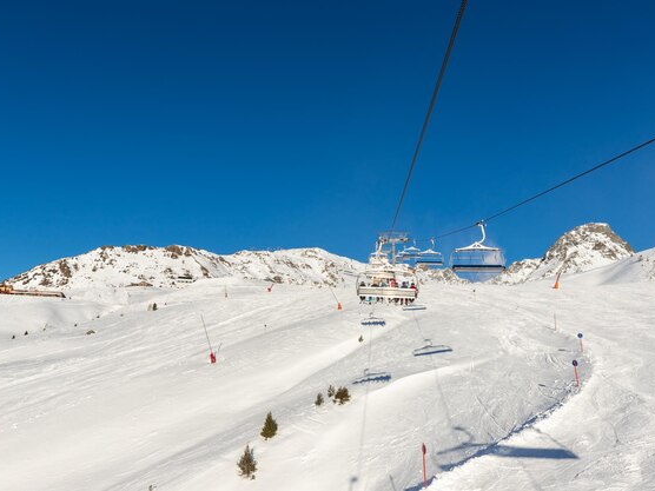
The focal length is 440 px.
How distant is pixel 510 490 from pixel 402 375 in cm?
920

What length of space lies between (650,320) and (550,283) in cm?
2448

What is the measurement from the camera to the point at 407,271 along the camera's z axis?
2255 cm

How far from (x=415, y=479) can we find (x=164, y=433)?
10.1 metres

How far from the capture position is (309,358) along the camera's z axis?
2243cm

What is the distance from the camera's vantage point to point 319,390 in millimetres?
16804

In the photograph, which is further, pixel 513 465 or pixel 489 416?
pixel 489 416

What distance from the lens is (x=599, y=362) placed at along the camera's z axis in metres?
15.7

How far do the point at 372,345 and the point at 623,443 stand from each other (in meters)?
14.7

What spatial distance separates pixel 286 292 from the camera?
155 ft

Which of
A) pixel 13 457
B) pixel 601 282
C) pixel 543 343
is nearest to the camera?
pixel 13 457

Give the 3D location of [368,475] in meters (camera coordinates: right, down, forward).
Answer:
(0.87, 4.95, 9.49)

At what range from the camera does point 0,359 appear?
97.1 feet

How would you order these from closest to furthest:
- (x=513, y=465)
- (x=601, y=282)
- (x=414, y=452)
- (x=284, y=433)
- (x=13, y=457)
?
1. (x=513, y=465)
2. (x=414, y=452)
3. (x=284, y=433)
4. (x=13, y=457)
5. (x=601, y=282)

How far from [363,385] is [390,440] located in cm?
502

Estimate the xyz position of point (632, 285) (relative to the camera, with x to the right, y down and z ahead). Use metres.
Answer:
(23.52, 3.13, 34.48)

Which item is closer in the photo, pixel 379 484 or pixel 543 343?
pixel 379 484

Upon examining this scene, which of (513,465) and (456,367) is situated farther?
(456,367)

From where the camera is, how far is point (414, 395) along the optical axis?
1427cm

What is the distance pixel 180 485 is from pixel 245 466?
1.55m

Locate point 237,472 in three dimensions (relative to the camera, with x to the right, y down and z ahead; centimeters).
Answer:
(-219, 552, 1065)

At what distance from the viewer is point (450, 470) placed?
833 cm

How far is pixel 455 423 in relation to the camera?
11543 millimetres
